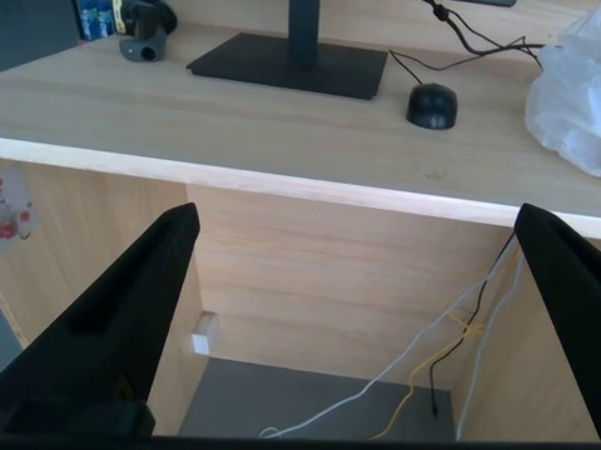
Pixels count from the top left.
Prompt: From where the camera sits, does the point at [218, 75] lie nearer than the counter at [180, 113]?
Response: no

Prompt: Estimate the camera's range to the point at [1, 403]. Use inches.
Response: 2.6 in

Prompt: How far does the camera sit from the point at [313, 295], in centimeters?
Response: 100.8 cm

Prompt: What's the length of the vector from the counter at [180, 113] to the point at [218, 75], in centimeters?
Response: 11.2 cm

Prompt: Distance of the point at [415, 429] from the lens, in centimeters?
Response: 105.3 cm

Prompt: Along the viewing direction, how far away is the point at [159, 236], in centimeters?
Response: 11.2 cm

